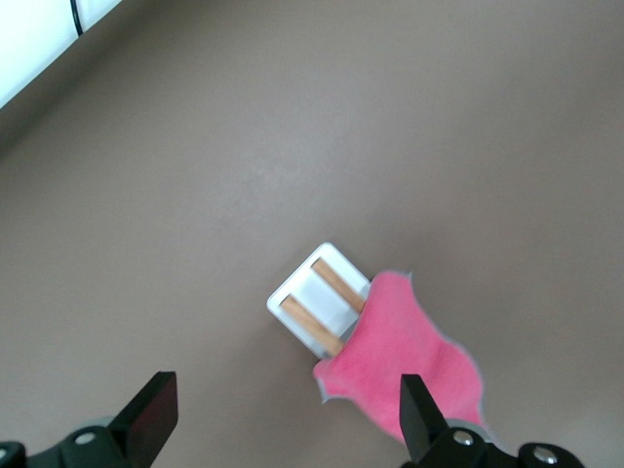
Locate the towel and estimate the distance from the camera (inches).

(409,356), 14 inches

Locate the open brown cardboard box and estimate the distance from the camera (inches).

The camera can't see the open brown cardboard box from here.

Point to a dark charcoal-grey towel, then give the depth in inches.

I can't find the dark charcoal-grey towel in this picture.

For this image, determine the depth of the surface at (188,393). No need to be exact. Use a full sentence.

The scene depth at the surface at (188,393) is 18 inches.

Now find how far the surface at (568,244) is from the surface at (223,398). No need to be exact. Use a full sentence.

In the real scene, the surface at (223,398) and the surface at (568,244) are separated by 19 inches, point to point.

